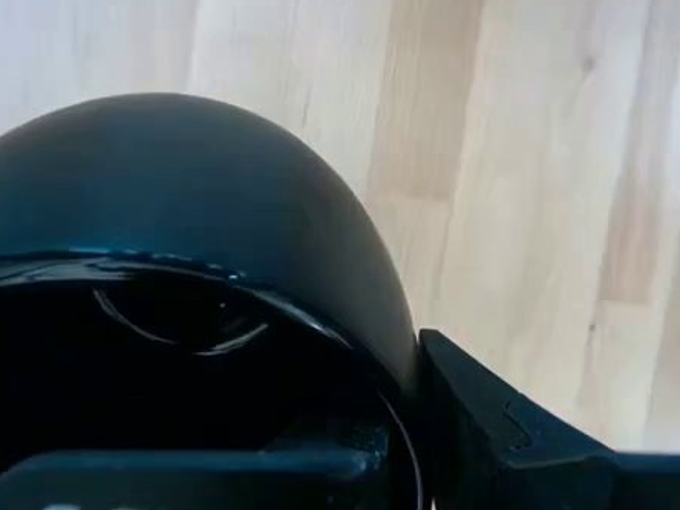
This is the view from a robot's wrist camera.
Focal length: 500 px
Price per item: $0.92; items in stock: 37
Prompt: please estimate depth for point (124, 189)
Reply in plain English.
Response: The depth is 0.071 meters.

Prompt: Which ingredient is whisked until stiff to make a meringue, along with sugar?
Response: Egg whites

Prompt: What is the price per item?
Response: $0.92

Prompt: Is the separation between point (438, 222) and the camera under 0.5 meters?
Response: yes

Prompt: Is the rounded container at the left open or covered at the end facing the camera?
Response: Open

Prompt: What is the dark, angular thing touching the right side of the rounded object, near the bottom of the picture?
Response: It looks like a black finger of the gripper.

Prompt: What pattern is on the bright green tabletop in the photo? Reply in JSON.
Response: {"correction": "The surface is not bright green; it is pale, light-brown wood.", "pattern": "wood grain in long planks or strips"}

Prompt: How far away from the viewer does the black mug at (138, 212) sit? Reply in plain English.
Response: That's 0.067 meters.

